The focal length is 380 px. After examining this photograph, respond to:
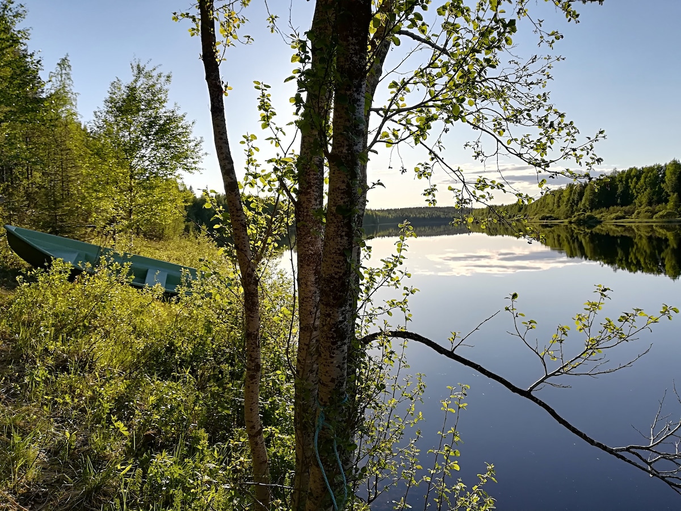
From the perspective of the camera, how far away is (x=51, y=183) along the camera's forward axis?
13195mm

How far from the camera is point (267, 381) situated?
4363 millimetres

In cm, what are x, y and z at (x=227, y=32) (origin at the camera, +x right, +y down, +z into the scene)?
(-80, -157, 266)

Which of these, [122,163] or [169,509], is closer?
[169,509]

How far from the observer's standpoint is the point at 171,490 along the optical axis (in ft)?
10.8

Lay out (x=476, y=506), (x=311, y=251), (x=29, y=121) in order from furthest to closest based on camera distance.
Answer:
(x=29, y=121) → (x=476, y=506) → (x=311, y=251)

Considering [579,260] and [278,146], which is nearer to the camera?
[278,146]

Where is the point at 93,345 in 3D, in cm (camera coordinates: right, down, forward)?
(-347, 126, 530)

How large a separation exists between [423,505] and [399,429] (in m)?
2.38

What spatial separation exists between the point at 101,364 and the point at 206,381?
1404mm

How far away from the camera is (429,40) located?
3.06 m

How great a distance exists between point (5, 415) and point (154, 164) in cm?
1467

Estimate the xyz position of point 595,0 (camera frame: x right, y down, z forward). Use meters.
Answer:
(1.83, -1.83, 2.71)

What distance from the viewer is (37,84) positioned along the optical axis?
12375 millimetres

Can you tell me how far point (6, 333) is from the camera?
5.42 meters

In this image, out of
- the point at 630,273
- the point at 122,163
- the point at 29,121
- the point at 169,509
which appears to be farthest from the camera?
the point at 630,273

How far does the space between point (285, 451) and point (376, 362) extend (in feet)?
5.33

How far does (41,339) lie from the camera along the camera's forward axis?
5.21 metres

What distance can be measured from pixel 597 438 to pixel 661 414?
182 cm

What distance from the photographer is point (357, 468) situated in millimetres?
2426

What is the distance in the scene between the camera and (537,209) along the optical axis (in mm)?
68250

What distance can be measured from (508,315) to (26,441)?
12125 mm

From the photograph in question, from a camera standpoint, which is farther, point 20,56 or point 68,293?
point 20,56
